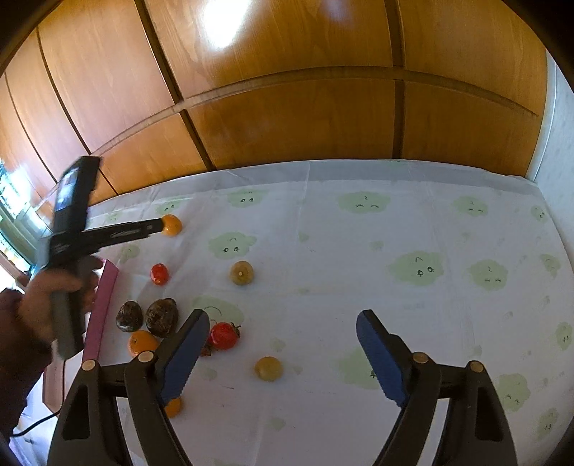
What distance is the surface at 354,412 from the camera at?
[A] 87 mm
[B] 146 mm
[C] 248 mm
B
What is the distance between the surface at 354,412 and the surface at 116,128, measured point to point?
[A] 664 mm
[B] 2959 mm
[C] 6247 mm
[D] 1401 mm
A
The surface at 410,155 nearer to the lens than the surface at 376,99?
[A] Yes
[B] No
B
